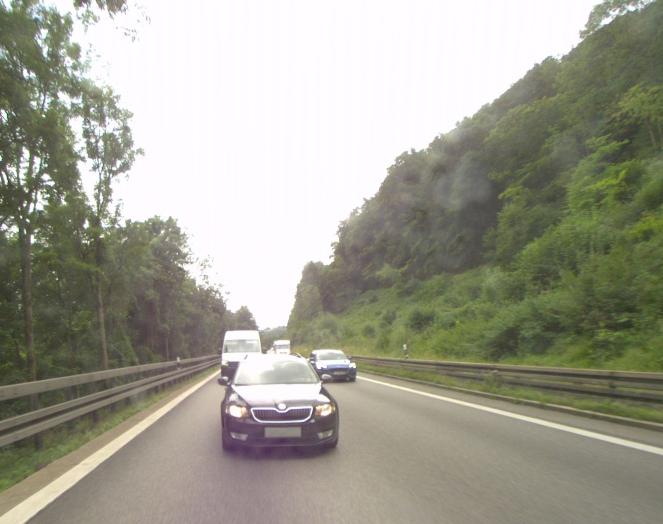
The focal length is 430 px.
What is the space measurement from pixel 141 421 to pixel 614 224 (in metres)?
35.0

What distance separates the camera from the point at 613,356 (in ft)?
46.1

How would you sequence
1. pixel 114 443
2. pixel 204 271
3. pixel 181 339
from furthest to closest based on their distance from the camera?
1. pixel 204 271
2. pixel 181 339
3. pixel 114 443

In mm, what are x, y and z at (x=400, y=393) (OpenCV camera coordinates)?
(2131, 4343, 14511)

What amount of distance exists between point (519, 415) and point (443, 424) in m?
2.31

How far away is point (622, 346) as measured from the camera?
45.3ft

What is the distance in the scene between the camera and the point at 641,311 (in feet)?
48.9

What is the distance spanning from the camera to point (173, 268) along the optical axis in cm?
3347

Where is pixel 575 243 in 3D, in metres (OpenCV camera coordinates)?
(12.84, -0.63, 27.75)

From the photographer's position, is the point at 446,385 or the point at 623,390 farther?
the point at 446,385

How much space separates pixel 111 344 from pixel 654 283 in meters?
23.4

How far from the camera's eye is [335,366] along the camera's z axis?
66.3 feet

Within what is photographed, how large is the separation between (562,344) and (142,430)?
14.8 meters

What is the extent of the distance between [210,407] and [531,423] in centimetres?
787

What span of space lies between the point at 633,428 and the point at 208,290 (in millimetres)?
45480

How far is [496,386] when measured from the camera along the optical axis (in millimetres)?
12670

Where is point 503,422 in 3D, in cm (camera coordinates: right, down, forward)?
(337, 328, 918)

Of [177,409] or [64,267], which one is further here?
[64,267]

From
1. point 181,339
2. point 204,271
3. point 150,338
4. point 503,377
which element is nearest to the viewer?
point 503,377

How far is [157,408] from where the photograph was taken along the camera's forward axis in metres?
11.1

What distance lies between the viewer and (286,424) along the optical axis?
6.73 m

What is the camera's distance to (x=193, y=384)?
62.3 feet

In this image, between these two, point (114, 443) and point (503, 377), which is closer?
point (114, 443)
